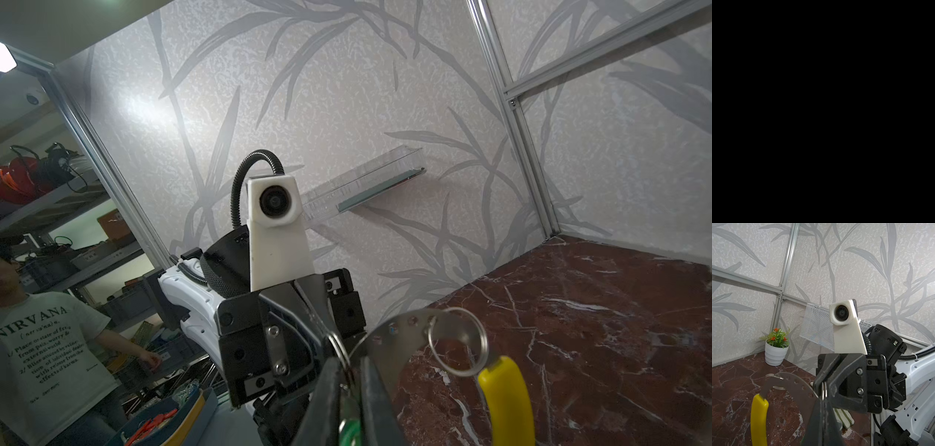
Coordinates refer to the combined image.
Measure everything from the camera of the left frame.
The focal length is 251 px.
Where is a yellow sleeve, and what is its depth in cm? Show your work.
Pixel: (504, 402)
Edge pixels: (487, 408), (529, 398)
Size in the image = √((529 - 487)² + (408 - 398)²) = 43 px
Real size ≈ 1.7 cm
Distance = focal length · real size / size in the image = 251 · 1.7 / 43 = 9.9 cm
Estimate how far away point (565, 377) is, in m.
0.37
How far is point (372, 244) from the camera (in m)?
0.74
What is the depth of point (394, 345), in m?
0.10
